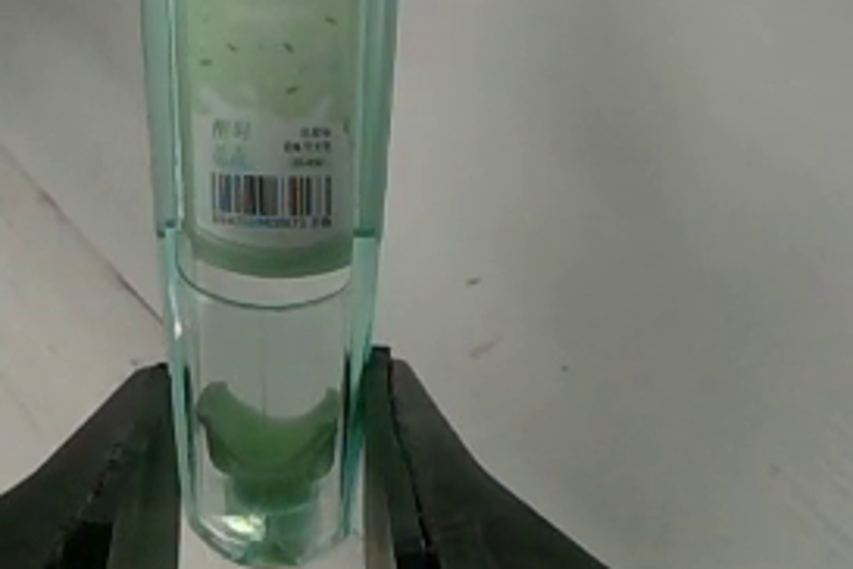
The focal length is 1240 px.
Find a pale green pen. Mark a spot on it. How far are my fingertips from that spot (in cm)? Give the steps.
Where the fingertips would meet: pixel (275, 385), depth ≈ 14.9 cm
Pale green pen: pixel (267, 92), depth ≈ 13.0 cm
Ahead = object depth - fingertip depth = 13.0 - 14.9 = -1.9 cm
Right of the fingertips ≈ 0.0 cm
Down from the fingertips ≈ -3.3 cm
Total distance = √(ahead² + right² + down²) = √((-1.9)² + 0.0² + (-3.3)²) = 3.8 cm
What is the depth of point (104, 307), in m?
0.398
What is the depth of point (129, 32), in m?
0.348
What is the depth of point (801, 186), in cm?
22.2
